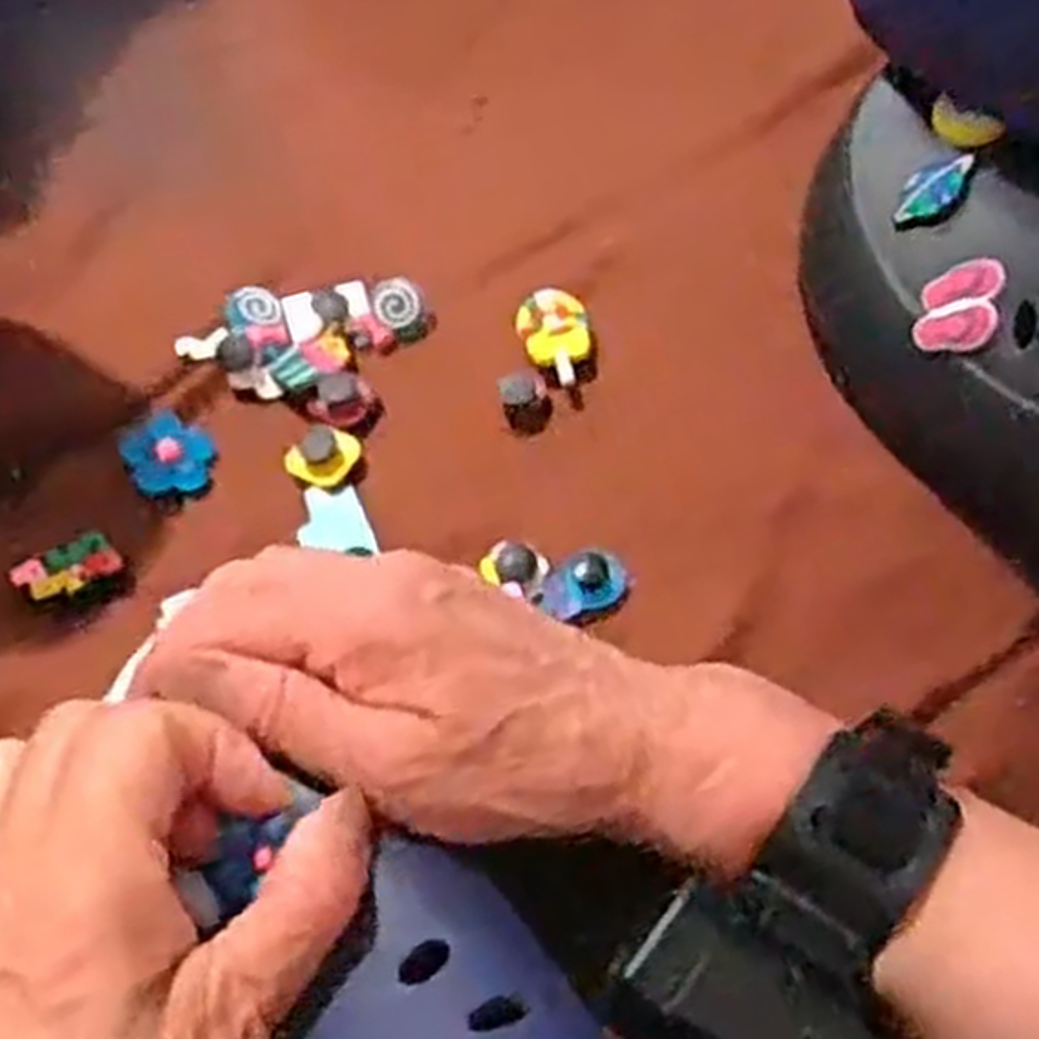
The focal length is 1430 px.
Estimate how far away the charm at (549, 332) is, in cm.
45.3
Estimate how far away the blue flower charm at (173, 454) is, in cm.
42.4
